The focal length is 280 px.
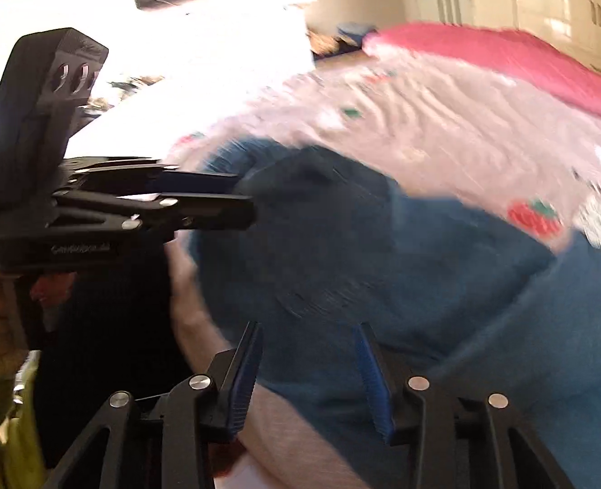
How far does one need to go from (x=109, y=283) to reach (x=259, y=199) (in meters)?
0.147

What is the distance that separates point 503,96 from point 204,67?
54.72 inches

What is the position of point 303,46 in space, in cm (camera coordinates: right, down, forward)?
(1.0, -123.1, 140.0)

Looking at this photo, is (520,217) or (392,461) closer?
(392,461)

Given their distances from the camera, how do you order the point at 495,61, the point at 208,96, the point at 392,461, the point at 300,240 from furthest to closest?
the point at 208,96
the point at 495,61
the point at 300,240
the point at 392,461

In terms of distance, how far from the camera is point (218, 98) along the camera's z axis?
4.175 ft

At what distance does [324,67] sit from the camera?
2.315 feet

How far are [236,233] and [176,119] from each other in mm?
1297

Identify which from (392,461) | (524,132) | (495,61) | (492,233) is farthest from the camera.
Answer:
(495,61)

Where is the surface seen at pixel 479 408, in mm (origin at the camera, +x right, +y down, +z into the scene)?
(52, 47, 58)

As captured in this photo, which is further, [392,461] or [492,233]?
[492,233]

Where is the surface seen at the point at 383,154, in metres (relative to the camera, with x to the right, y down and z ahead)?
(0.095, -0.104, 0.297)

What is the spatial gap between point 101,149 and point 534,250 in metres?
1.444

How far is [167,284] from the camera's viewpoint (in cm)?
24.3

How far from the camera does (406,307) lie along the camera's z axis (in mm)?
146

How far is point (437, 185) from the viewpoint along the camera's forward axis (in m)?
0.238

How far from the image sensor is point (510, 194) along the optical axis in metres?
0.212

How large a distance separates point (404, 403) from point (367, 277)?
0.107 metres

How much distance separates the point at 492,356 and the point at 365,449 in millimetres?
79

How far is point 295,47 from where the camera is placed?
1376mm

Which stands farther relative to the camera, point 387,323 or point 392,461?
point 387,323

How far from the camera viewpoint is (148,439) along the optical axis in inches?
2.27

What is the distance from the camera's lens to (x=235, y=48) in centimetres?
122.9
